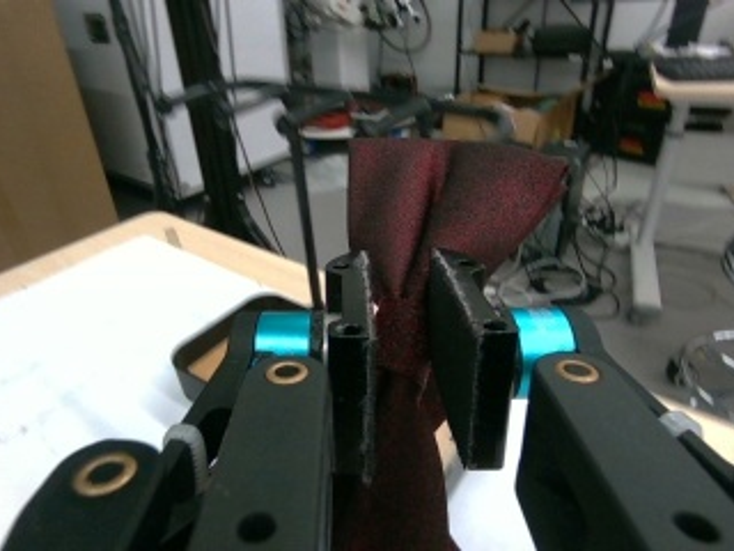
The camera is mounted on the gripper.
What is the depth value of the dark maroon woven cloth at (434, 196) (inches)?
4.8 inches
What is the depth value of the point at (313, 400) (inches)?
2.4 inches
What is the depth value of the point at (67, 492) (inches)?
2.0 inches
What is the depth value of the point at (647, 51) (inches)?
53.3 inches
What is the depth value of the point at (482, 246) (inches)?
4.5 inches
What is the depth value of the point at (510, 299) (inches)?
60.2 inches
